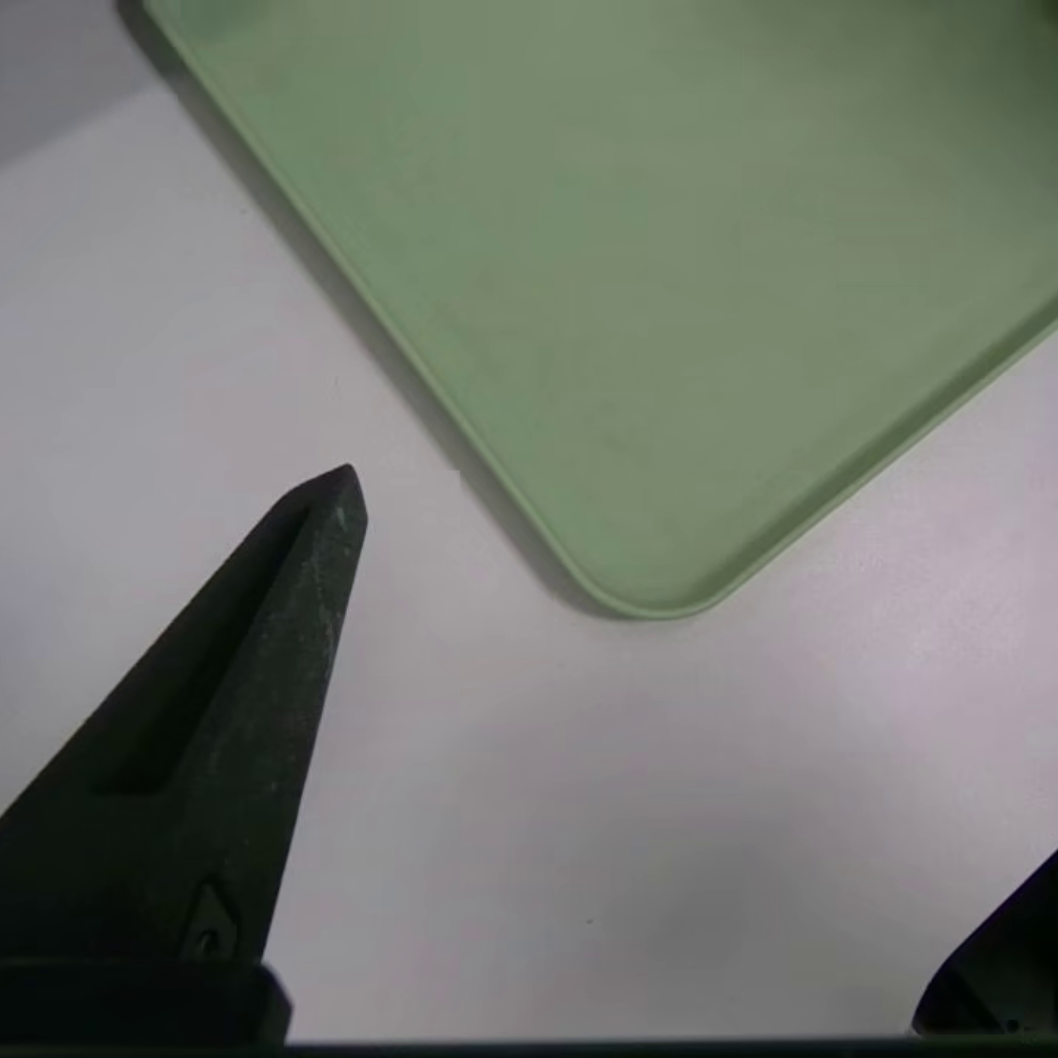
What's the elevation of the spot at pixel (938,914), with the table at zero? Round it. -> Its height is 0 centimetres.
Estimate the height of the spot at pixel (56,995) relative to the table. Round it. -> It's 22 centimetres up.
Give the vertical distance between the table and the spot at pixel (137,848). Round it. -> It's 21 centimetres up.
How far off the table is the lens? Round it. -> The camera is at 29 centimetres.
